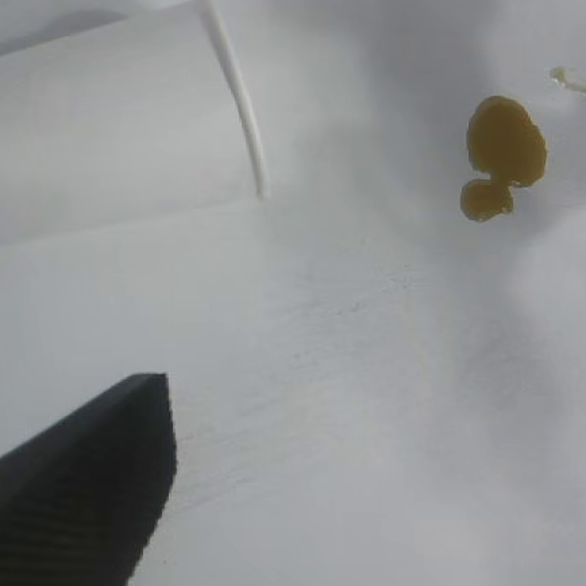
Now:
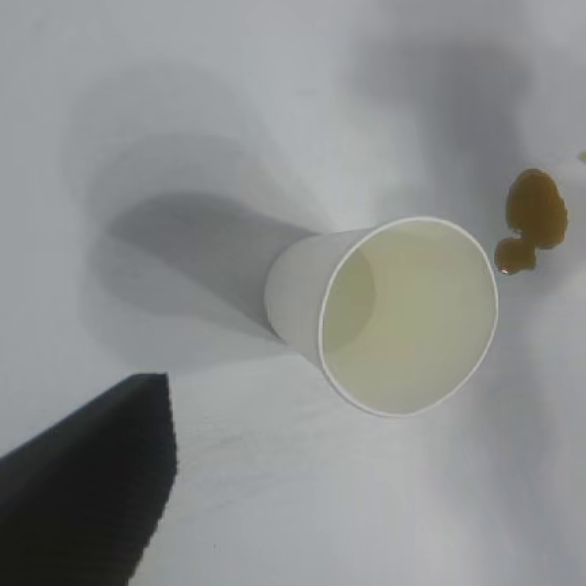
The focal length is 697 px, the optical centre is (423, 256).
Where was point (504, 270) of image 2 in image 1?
[474, 218]
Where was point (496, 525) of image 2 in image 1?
[501, 502]
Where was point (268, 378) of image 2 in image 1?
[197, 375]
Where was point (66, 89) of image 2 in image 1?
out of view
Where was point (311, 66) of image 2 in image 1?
[196, 12]
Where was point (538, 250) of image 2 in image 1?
[513, 189]
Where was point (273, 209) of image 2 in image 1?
[174, 184]
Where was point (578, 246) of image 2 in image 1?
[563, 178]
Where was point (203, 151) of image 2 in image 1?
[75, 128]
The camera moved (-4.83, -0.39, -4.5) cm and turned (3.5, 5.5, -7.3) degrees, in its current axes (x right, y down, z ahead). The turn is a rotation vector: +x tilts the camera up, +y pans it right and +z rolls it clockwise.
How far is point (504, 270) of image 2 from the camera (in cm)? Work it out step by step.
In image 1: (474, 218)
Lens distortion: small
With the camera's turn undone = (474, 218) rotated by (-3.5, -5.5, 7.3) degrees = (409, 263)
Shift in x = 409 - 504 = -95 px
Pixels from centre = 409 - 423 = -14 px
Depth = (focal length · move right - pixels from centre · move ahead) / shift = (697 · (-4.83) - (-14) · (-4.5)) / (-95) = (-3366.51 - 63) / (-95) = -3429.51 / (-95) = 36.1 cm
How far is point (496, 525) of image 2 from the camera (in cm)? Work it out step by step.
In image 1: (501, 502)
Lens distortion: small
With the camera's turn undone = (501, 502) rotated by (-3.5, -5.5, 7.3) degrees = (400, 554)
Shift in x = 400 - 496 = -96 px
Pixels from centre = 400 - 423 = -23 px
Depth = (focal length · move right - pixels from centre · move ahead) / shift = (697 · (-4.83) - (-23) · (-4.5)) / (-96) = (-3366.51 - 103.5) / (-96) = -3470.01 / (-96) = 36.1 cm
